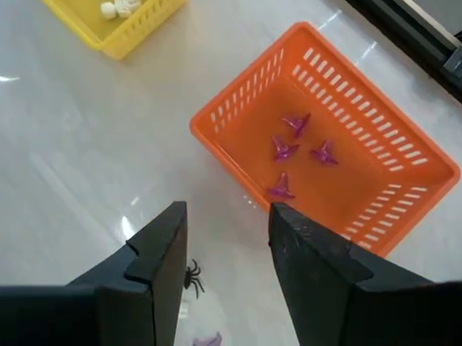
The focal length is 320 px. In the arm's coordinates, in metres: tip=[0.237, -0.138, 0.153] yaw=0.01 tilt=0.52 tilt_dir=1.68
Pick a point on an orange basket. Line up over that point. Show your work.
Orange basket: pixel (386, 196)
Spot straight below the gripper: (229, 219)
Offset right in the picture ≈ 0.122 m
Offset up in the picture ≈ 0.018 m
Picture right, in the arm's axes = (cos(yaw), sin(yaw)) = (cos(0.01), sin(0.01)) = (1.000, 0.010)
Picture up, in the arm's axes = (-sin(yaw), cos(yaw)) = (-0.010, 1.000)
Move = offset right × picture right + offset up × picture up = 0.122 × (1.000, 0.010) + 0.018 × (-0.010, 1.000) = (0.122, 0.019) m
Target = tip + move = (0.237, -0.138) + (0.122, 0.019) = (0.359, -0.119) m
Length of the move = √(0.122² + 0.019²) = 0.123 m
Lined up to begin with (within 0.02 m)? 0.123 ≥ 0.02, so no
